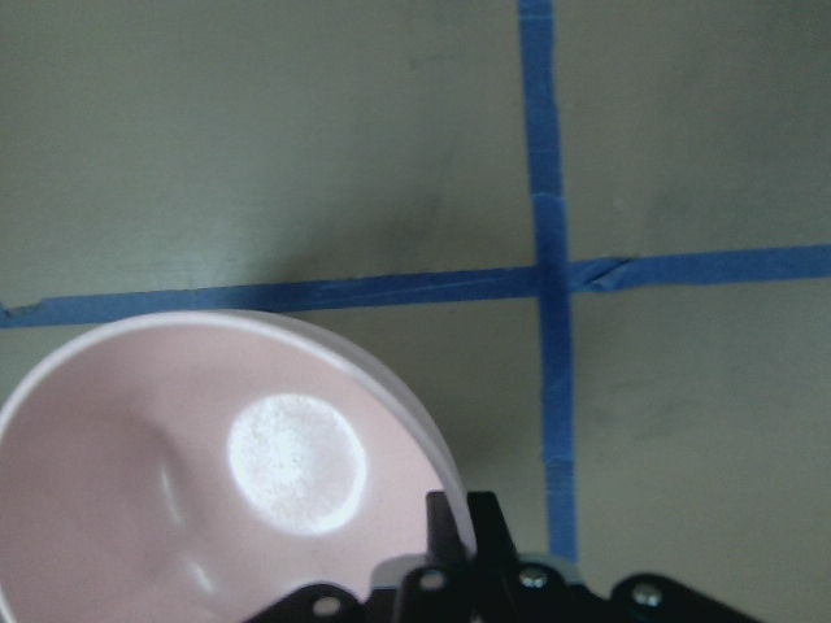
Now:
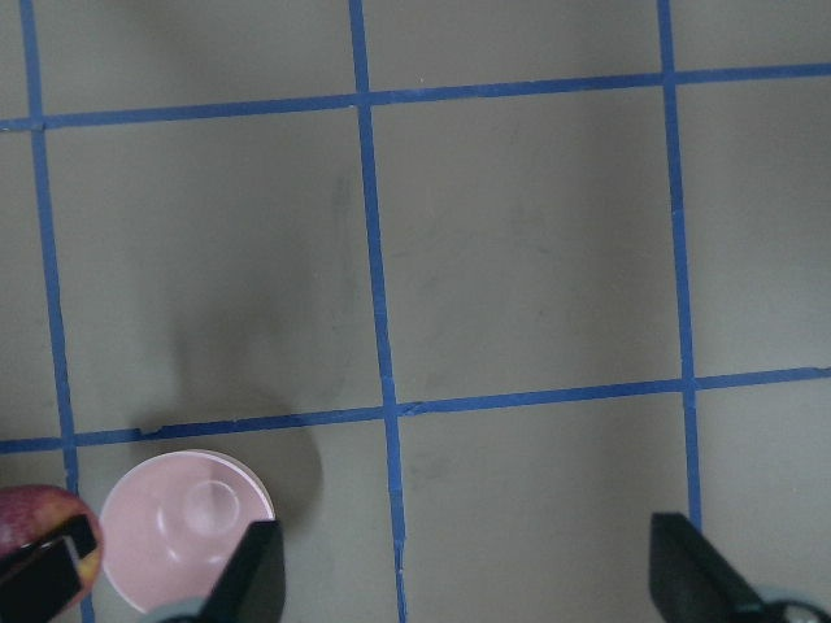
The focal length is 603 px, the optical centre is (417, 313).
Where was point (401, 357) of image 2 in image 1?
[587, 144]
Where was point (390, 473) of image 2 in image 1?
[542, 421]
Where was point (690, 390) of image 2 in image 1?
out of view
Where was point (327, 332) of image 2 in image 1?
[400, 79]
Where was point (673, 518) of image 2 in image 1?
on the gripper
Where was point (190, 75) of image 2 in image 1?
out of view
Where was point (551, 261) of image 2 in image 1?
out of view
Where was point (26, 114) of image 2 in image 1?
out of view
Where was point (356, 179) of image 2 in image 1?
out of view
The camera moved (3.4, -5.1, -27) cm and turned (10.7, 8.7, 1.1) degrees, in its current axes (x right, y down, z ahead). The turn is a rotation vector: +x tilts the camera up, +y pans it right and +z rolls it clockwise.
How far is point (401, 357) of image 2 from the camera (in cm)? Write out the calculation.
In image 1: (587, 144)
Lens distortion: small
With the camera's turn undone = (587, 144) rotated by (-10.7, -8.7, -1.1) degrees = (485, 262)
Disparity in y = 262 - 357 = -95 px
Pixels from centre = 262 - 313 = -51 px
Depth = (focal length × move down - pixels from centre × move ahead) / disparity = (603 × (-5.1) - (-51) × (-27)) / (-95) = (-3075.3 - 1377) / (-95) = -4452.3 / (-95) = 46.9 cm
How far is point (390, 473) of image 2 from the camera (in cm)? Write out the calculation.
In image 1: (542, 421)
Lens distortion: small
With the camera's turn undone = (542, 421) rotated by (-10.7, -8.7, -1.1) degrees = (456, 538)
Disparity in x = 456 - 390 = 66 px
Pixels from centre = 456 - 417 = 39 px
Depth = (focal length × move right - pixels from centre × move ahead) / disparity = (603 × 3.4 - 39 × (-27)) / 66 = (2050.2 - (-1053)) / 66 = 3103.2 / 66 = 47.0 cm
